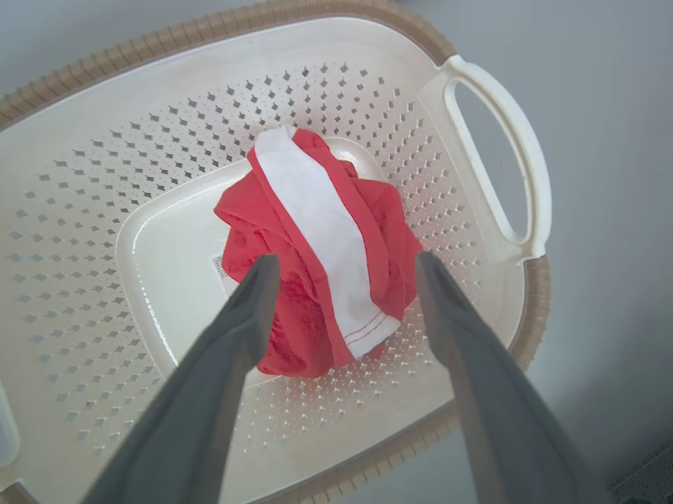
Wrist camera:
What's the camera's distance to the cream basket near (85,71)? 0.178 m
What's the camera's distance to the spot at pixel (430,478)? 0.343 m
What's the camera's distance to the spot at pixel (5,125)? 0.179 m
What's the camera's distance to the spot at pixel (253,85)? 0.230 m
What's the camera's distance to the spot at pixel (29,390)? 0.181 m
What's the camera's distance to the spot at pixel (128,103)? 0.208 m
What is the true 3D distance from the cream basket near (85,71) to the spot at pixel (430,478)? 0.424 m
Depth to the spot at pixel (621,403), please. 0.353 m
